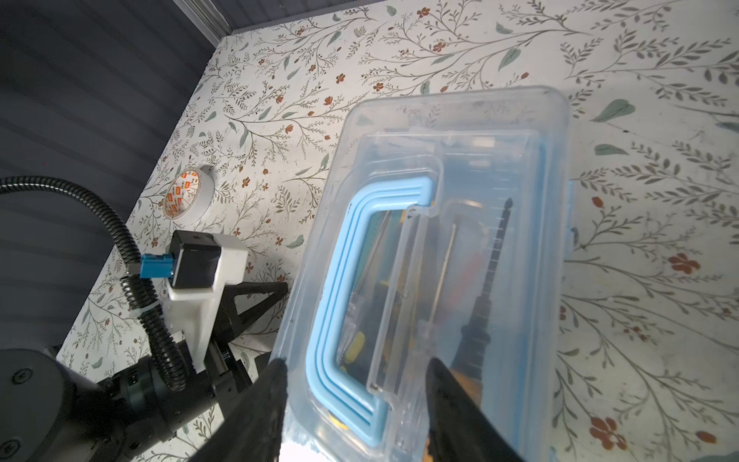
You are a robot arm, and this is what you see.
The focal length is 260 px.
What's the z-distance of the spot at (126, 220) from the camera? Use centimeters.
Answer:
54.7 cm
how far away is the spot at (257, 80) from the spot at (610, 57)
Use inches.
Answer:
20.2 in
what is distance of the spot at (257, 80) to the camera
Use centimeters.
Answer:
49.7 cm
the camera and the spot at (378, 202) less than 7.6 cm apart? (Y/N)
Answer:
N
